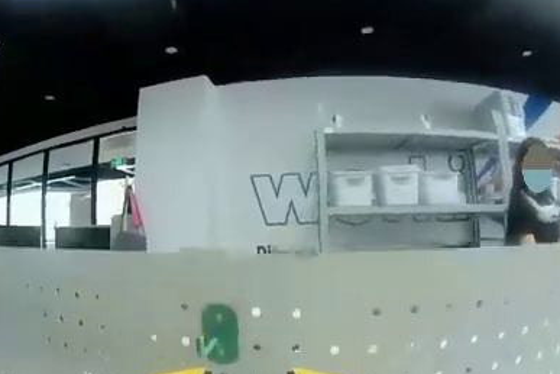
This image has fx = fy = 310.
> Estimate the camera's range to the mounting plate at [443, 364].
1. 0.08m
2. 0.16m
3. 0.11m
2
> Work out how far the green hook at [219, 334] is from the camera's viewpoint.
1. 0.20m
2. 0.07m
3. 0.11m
1
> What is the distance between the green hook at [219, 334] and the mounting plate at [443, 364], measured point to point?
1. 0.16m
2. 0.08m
1
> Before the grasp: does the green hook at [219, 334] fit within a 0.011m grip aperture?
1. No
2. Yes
1
